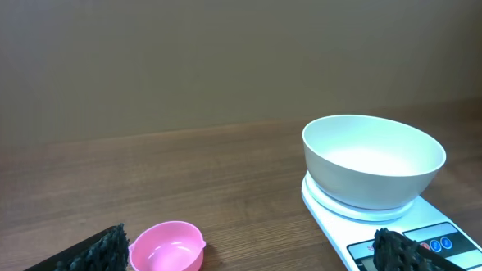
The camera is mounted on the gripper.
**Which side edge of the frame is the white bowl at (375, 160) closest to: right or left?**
right

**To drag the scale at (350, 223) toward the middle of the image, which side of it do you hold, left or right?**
left

